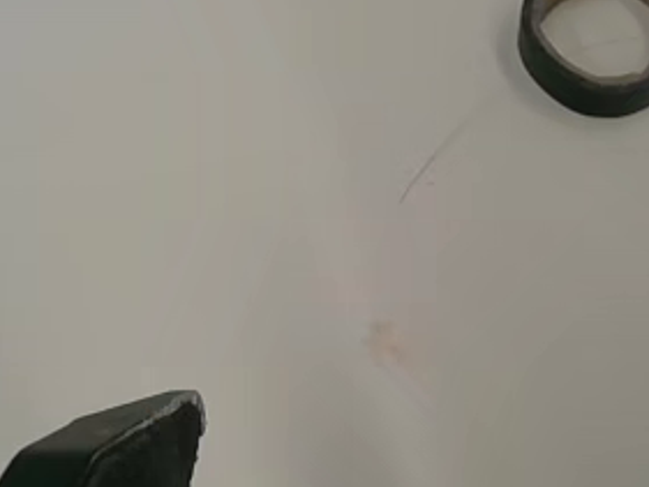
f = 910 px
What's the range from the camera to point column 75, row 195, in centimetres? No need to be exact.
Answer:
23 centimetres
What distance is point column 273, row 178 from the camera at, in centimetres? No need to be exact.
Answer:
23 centimetres
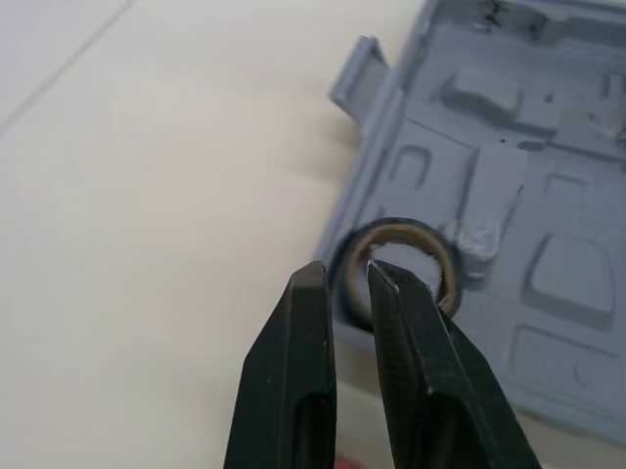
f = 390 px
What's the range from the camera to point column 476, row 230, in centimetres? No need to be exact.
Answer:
13 centimetres
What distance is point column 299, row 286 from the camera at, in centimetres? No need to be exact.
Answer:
8 centimetres
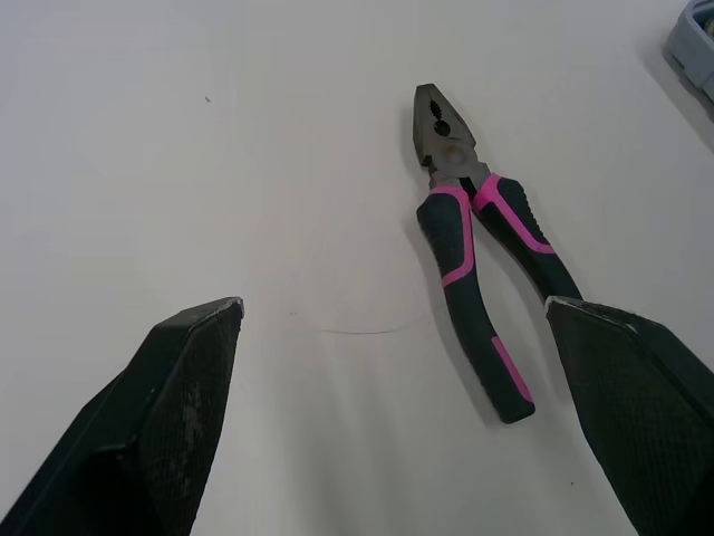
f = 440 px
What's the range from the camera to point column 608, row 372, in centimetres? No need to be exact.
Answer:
8 centimetres
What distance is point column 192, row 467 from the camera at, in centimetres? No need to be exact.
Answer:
7 centimetres
